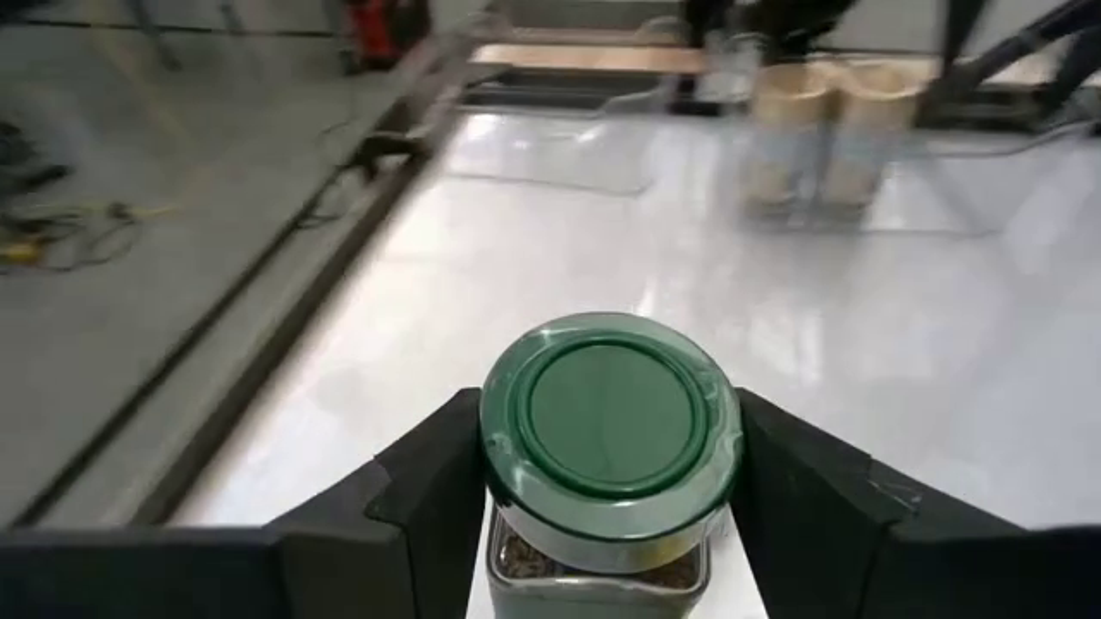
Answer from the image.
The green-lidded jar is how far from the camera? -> Roughly 8.9 centimeters
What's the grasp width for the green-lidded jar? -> Roughly 4.0 centimeters
